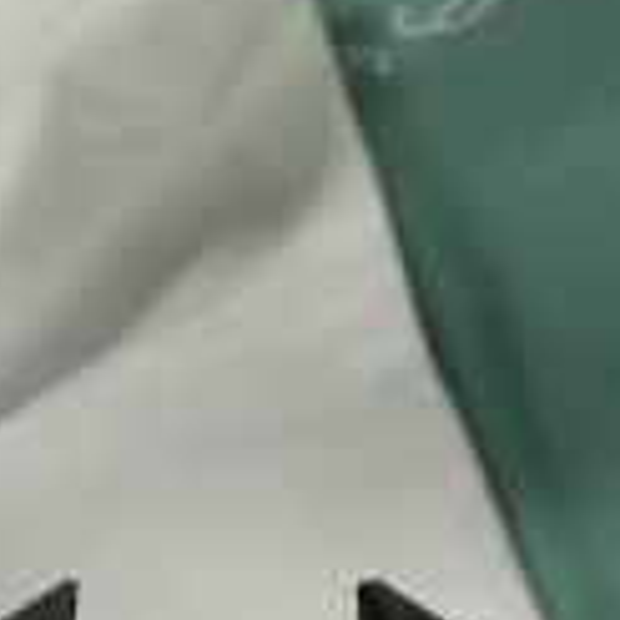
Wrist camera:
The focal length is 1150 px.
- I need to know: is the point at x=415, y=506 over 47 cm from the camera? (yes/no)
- No
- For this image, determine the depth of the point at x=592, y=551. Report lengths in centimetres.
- 19.7 cm
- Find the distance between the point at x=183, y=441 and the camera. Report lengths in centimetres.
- 24.4 cm
